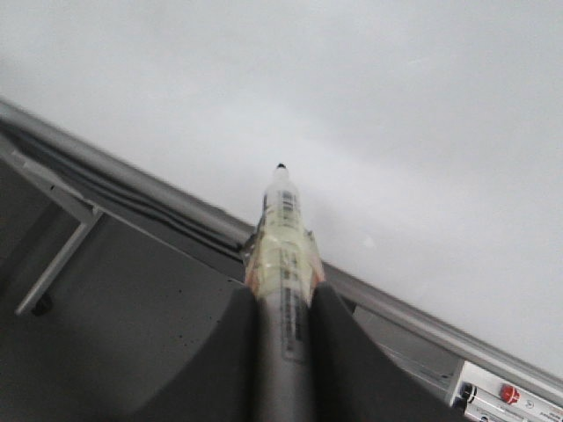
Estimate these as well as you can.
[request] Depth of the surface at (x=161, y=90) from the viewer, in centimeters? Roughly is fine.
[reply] 30 centimeters from the camera.
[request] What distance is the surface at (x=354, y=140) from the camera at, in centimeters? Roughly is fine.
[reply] The depth is 25 centimeters.
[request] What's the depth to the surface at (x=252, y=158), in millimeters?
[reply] About 294 millimeters from the camera.
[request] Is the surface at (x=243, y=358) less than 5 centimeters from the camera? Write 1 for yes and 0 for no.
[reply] 0
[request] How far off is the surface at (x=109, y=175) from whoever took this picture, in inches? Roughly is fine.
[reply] I'd estimate 14 inches.
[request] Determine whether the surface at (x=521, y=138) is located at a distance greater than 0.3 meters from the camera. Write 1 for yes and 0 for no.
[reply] 0
